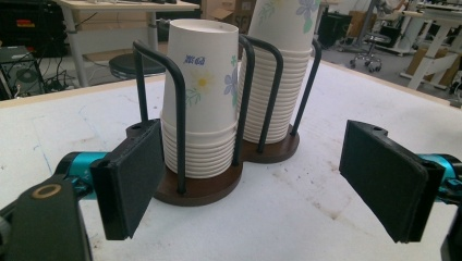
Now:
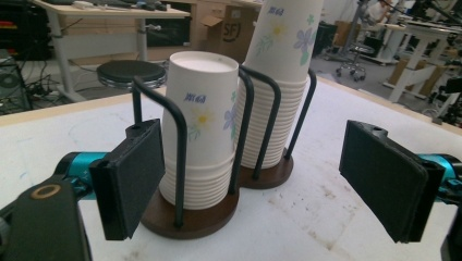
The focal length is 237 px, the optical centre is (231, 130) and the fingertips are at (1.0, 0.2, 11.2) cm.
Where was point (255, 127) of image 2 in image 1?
[257, 100]
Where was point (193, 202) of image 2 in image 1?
[195, 171]
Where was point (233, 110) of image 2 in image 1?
[234, 75]
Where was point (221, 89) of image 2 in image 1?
[221, 51]
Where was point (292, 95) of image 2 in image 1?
[296, 65]
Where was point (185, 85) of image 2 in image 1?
[184, 47]
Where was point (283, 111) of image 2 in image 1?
[287, 82]
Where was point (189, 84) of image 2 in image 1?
[188, 45]
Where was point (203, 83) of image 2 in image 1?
[202, 45]
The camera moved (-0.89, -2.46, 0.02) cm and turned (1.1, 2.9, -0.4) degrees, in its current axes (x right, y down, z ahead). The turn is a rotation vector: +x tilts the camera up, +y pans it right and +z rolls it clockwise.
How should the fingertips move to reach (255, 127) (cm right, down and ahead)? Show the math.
Same point in image 1: (257, 100)
Lens distortion: small
With the camera's turn undone = (257, 100) rotated by (-1.1, -2.9, 0.4) degrees = (245, 105)
Shift in y = 105 - 127 = -22 px
Pixels from centre = 105 - 130 = -25 px
Depth = (focal length * move down - pixels from centre * move ahead) / shift = (237 * (-2.46) - (-25) * 0.02) / (-22) = (-583.02 - (-0.5)) / (-22) = -582.52 / (-22) = 26.5 cm
Right of the camera = (x - centre x) * depth / focal length = (255 - 231) * 26.5 / 237 = 2.7 cm
Down from the camera = (y - centre y) * depth / focal length = (127 - 130) * 26.5 / 237 = -0.3 cm
Offset = (right, down, depth) - fingertips = (2.7, -0.3, 26.5) - (1.0, 0.2, 11.2) = (1.7, -0.5, 15.3) cm
If I closed now, would that point be between the fingertips? no
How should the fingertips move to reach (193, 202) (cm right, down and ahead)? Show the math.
Same point in image 1: (195, 171)
Lens distortion: small
With the camera's turn undone = (195, 171) rotated by (-1.1, -2.9, 0.4) degrees = (182, 176)
Shift in y = 176 - 202 = -26 px
Pixels from centre = 176 - 130 = 46 px
Depth = (focal length * move down - pixels from centre * move ahead) / shift = (237 * (-2.46) - 46 * 0.02) / (-26) = (-583.02 - 0.92) / (-26) = -583.94 / (-26) = 22.5 cm
Right of the camera = (x - centre x) * depth / focal length = (193 - 231) * 22.5 / 237 = -3.6 cm
Down from the camera = (y - centre y) * depth / focal length = (202 - 130) * 22.5 / 237 = 6.8 cm
Offset = (right, down, depth) - fingertips = (-3.6, 6.8, 22.5) - (1.0, 0.2, 11.2) = (-4.6, 6.6, 11.3) cm
If I closed now, would that point be between the fingertips? no
